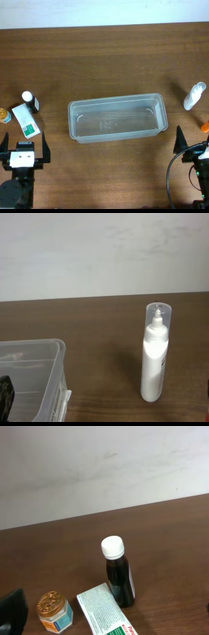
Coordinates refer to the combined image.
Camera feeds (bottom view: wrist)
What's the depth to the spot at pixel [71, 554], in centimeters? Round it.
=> Maybe 47 cm.
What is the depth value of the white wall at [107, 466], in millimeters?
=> It's roughly 573 mm from the lens.
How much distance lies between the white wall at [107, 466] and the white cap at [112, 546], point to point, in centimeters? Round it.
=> That's roughly 39 cm.
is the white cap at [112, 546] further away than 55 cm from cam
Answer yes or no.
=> no
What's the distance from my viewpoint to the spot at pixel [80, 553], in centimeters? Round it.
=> Roughly 46 cm from the viewpoint.
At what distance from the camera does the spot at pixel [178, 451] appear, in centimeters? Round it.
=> It's about 53 cm away.
